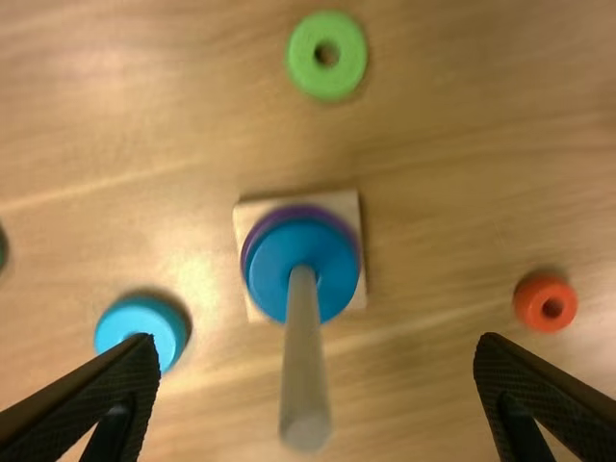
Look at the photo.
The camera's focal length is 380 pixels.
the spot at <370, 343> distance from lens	29.3cm
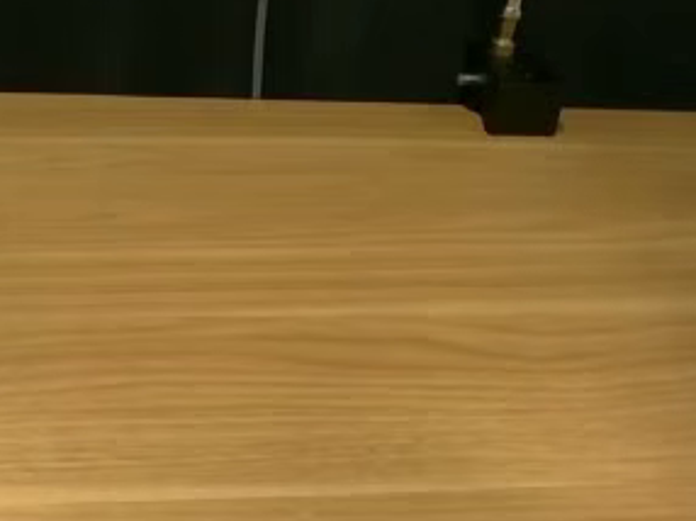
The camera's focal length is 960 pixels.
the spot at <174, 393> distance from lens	35.3cm
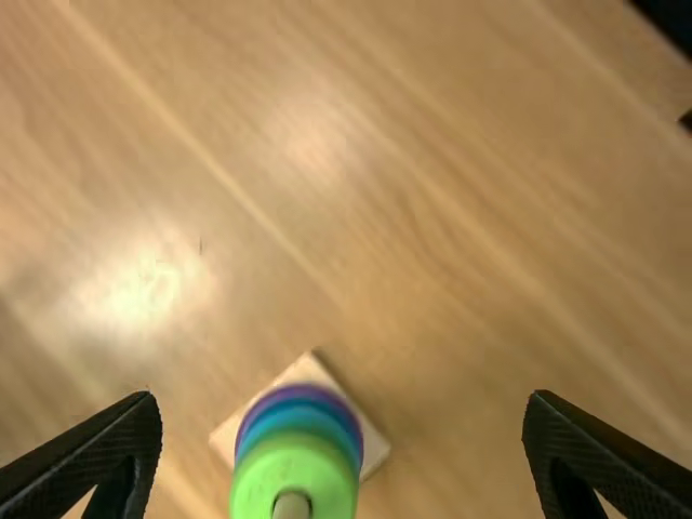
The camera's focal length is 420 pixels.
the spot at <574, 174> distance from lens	32.2cm
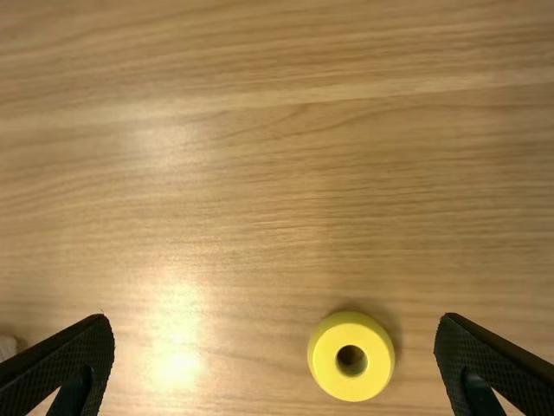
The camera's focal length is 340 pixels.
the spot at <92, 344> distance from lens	8.5cm
